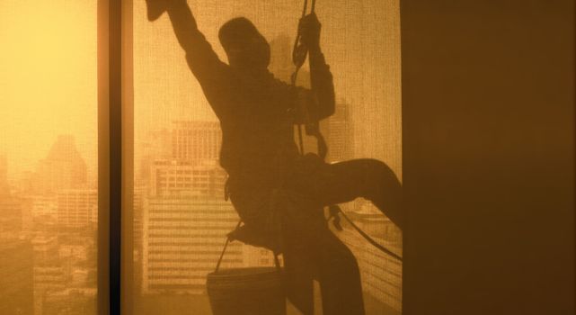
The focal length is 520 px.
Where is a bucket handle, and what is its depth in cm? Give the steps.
Location: (226, 246)
Opposite edges: (222, 249), (279, 261)
Apparent span = sqrt((279 - 222)^2 + (261 - 249)^2) = 58 px
Physical span: about 24.0 cm
Distance from the camera = focal length * physical span / apparent span = 520 * 24.0 / 58 = 215.2 cm
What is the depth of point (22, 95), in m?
2.079
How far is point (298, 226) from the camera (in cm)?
214.5
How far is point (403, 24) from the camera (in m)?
2.153
